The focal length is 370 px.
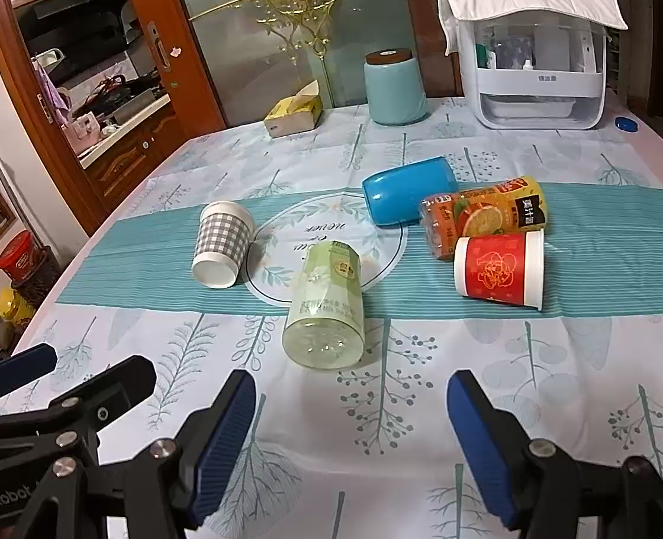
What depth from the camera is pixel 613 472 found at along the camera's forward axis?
6.0 centimetres

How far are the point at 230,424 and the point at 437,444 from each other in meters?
0.19

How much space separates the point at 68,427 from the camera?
8.7cm

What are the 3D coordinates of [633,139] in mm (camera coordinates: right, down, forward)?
(535, -242, 450)

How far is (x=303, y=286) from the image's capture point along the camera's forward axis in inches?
11.66

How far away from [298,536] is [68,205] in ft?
5.01

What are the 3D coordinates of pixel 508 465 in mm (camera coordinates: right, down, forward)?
(41, 46, 68)

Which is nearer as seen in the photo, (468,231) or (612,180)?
(468,231)

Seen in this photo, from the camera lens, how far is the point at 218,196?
591 millimetres

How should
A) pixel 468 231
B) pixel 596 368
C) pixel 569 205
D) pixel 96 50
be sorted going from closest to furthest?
pixel 596 368 → pixel 468 231 → pixel 569 205 → pixel 96 50

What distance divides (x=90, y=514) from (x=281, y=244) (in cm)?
39.4

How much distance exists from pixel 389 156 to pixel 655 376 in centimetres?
47.2

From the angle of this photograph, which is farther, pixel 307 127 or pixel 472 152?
pixel 307 127

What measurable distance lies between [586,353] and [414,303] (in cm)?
16.6

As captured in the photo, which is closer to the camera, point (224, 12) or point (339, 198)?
point (339, 198)

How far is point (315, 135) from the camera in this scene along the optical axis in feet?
2.22

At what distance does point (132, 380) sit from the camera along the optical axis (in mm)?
127

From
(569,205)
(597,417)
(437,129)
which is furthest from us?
(437,129)

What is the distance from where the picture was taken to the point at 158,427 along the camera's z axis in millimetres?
294

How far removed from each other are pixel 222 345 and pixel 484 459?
30.9cm

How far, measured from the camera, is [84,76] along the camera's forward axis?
158.6cm

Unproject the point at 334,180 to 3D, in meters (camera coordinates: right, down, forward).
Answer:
(0.003, -0.132, 0.528)

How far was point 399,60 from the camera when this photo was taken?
0.56 meters
